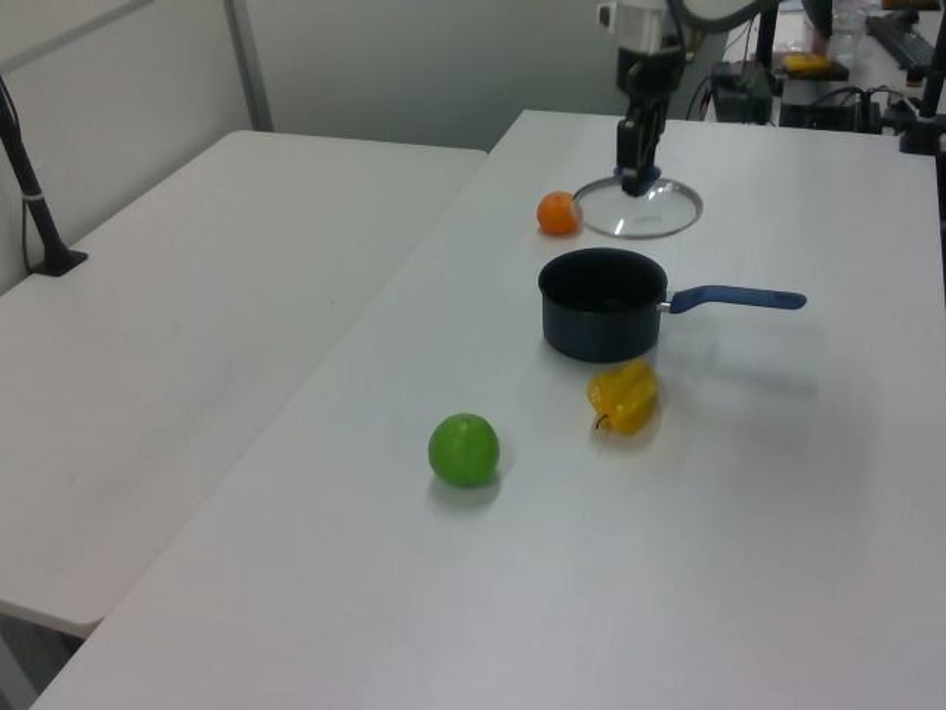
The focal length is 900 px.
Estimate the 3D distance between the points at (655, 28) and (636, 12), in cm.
2.8
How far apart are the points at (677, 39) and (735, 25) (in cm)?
12.7
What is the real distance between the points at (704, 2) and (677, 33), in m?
0.134
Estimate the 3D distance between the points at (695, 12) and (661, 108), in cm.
21.6
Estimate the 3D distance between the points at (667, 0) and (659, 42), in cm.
4.4
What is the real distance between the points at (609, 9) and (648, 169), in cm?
21.1
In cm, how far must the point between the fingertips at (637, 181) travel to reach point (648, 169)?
2.9
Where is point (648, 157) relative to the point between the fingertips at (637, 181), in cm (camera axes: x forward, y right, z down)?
0.6, 1.4, -3.2
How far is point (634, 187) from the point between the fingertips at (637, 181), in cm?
3.8
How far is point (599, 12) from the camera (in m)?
1.087
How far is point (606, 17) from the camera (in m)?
1.070
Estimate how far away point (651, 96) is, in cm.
104.9
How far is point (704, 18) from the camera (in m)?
0.883
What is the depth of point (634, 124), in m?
1.046
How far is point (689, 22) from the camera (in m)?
0.906
